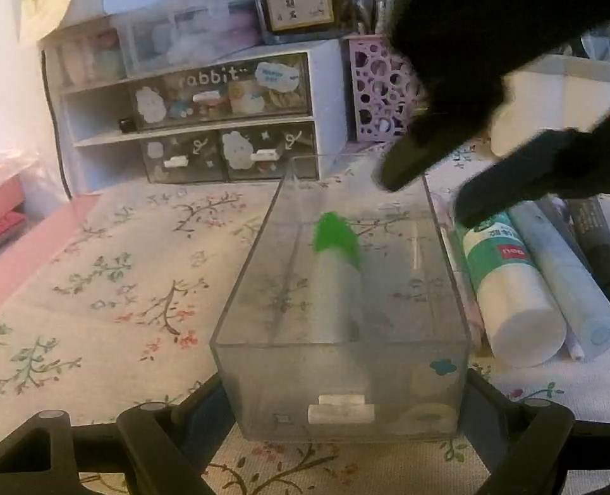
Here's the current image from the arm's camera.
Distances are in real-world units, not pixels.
Kindly provide the distance between the spot at [9, 278] and the spot at [117, 106]. Roughly is fine.
169 millimeters
Kindly provide the distance between the spot at [0, 413] and the spot at [111, 24]. Roughly is fine.
261 millimeters
Kindly provide the distance between the spot at [178, 292] and the spot at [386, 130]. Roughly is fine.
252 millimeters
Determine whether the spot at [117, 106] or the spot at [208, 270] is closer to the camera.
the spot at [208, 270]
How far off is the spot at [9, 278] from whoever took this picture? Roughly is fine.
277 millimeters
